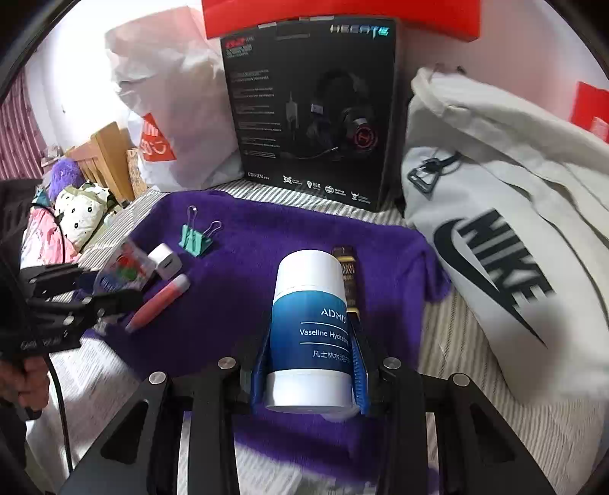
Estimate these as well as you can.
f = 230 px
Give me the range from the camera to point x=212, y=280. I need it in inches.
Around 8.9 inches.
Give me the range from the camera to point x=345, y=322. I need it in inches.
Around 4.0 inches.
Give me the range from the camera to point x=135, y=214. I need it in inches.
Around 13.1 inches.
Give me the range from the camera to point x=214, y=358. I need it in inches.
Around 6.8 inches.
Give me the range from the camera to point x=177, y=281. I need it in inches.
Around 8.3 inches.
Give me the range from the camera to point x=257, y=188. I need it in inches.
Around 13.4 inches.
